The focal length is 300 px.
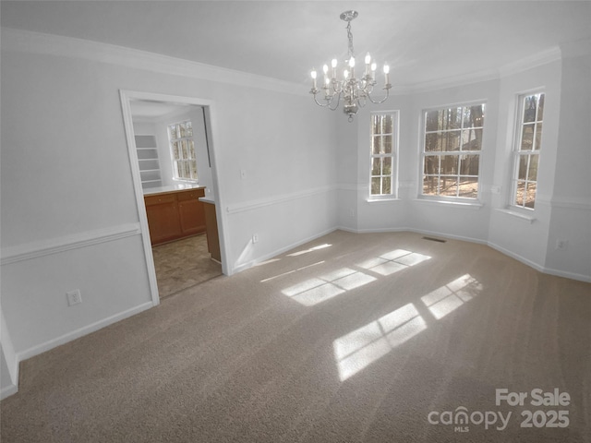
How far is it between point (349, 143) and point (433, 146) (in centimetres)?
137

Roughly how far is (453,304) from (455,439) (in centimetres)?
150

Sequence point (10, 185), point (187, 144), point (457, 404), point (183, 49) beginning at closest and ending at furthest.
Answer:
point (457, 404) → point (10, 185) → point (183, 49) → point (187, 144)

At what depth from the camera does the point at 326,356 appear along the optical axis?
7.36 ft

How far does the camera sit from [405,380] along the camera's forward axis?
1.98 meters

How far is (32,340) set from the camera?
240cm

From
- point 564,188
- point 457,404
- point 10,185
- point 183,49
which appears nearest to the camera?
point 457,404

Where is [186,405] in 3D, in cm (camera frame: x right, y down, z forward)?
(-68, 116, 187)

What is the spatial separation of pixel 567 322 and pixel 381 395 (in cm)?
190

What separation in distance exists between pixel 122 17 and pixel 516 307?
403 centimetres

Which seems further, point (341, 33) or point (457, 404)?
point (341, 33)

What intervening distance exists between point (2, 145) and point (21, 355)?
1630 millimetres

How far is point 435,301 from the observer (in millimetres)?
2949

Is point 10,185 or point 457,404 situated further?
point 10,185

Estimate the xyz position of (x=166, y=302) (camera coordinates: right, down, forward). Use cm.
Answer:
(-138, 86, 317)

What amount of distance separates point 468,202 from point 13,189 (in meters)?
5.45

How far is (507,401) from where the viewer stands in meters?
1.81

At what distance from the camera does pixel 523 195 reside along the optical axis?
3943 mm

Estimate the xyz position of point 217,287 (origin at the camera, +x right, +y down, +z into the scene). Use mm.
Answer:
(-916, 775, 3479)

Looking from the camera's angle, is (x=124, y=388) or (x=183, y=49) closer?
(x=124, y=388)

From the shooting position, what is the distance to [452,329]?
2.49 meters

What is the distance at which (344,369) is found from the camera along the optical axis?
82.9 inches

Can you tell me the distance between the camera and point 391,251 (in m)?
4.38
